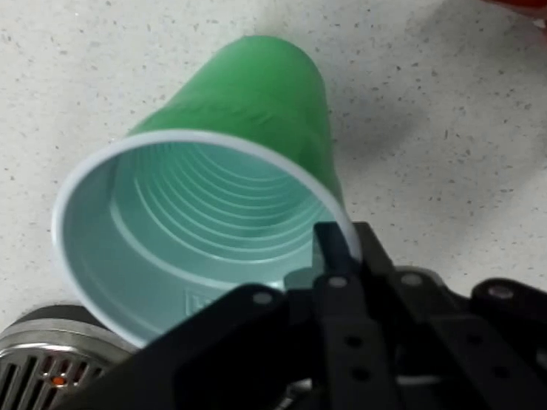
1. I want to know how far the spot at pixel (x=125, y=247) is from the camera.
19.2 cm
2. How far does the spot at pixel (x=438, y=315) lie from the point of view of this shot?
11.2 cm
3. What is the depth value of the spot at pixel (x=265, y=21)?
26.2 cm
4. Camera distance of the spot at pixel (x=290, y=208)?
22.5 cm
